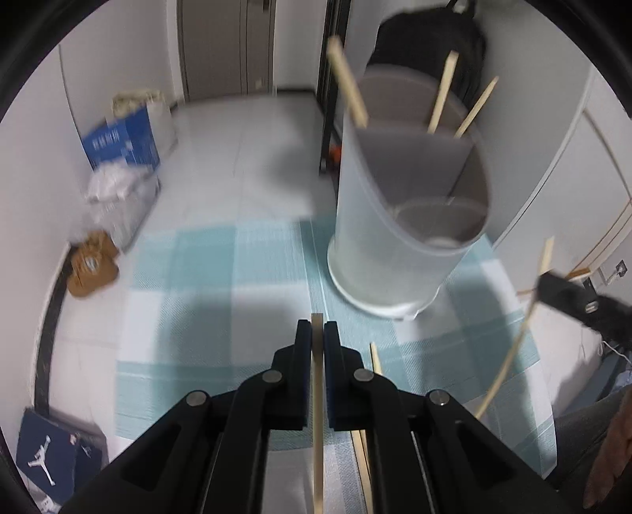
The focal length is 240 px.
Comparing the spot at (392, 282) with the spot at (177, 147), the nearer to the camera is the spot at (392, 282).
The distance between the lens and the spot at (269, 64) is 154.8 cm.
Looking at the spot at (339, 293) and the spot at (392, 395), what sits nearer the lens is the spot at (392, 395).
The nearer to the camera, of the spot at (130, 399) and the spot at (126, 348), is the spot at (130, 399).
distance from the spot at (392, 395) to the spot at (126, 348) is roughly 24.2 cm
